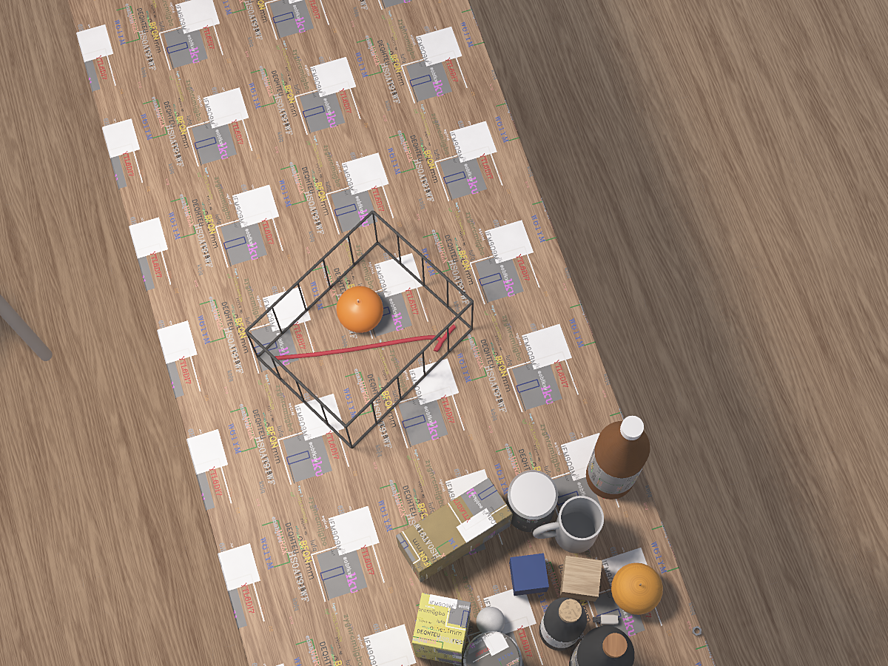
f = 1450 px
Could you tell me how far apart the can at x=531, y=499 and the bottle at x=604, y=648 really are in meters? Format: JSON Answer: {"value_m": 0.3}
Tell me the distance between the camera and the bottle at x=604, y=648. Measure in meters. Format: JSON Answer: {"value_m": 1.9}
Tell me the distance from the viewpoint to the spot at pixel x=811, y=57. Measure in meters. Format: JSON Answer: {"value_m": 3.4}
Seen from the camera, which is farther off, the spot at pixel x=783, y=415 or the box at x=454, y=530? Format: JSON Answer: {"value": "spot at pixel x=783, y=415"}
